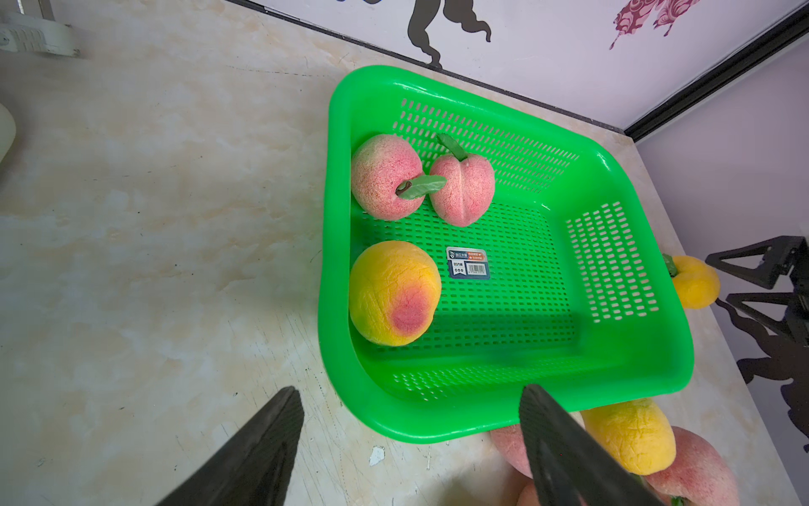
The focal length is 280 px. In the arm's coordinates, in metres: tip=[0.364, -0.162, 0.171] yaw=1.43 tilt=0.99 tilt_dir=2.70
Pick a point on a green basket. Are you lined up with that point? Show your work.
Green basket: pixel (574, 322)
Spot straight below the gripper: (358, 400)
Error right in the image ≈ 0.300 m
Error up in the image ≈ 0.076 m
Image right, in the arm's axes = (cos(yaw), sin(yaw)) = (cos(1.43), sin(1.43)) = (0.140, 0.990)
Image up, in the arm's axes = (-sin(yaw), cos(yaw)) = (-0.990, 0.140)
Move = error right · image right + error up · image up = 0.300 · (0.140, 0.990) + 0.076 · (-0.990, 0.140) = (-0.033, 0.308) m
Target = tip + move = (0.364, -0.162) + (-0.033, 0.308) = (0.331, 0.146) m
Distance to move = √((-0.033)² + 0.308²) = 0.310 m
Lined up (within 0.02 m)? 0.310 ≥ 0.02, so no
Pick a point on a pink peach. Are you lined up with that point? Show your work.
Pink peach: pixel (386, 162)
Spot straight below the gripper: (358, 400)
Error right in the image ≈ 0.016 m
Error up in the image ≈ 0.162 m
Image right, in the arm's axes = (cos(yaw), sin(yaw)) = (cos(1.43), sin(1.43)) = (0.140, 0.990)
Image up, in the arm's axes = (-sin(yaw), cos(yaw)) = (-0.990, 0.140)
Move = error right · image right + error up · image up = 0.016 · (0.140, 0.990) + 0.162 · (-0.990, 0.140) = (-0.158, 0.039) m
Target = tip + move = (0.364, -0.162) + (-0.158, 0.039) = (0.206, -0.123) m
Distance to move = √((-0.158)² + 0.039²) = 0.163 m
Lined up (within 0.02 m)? 0.163 ≥ 0.02, so no
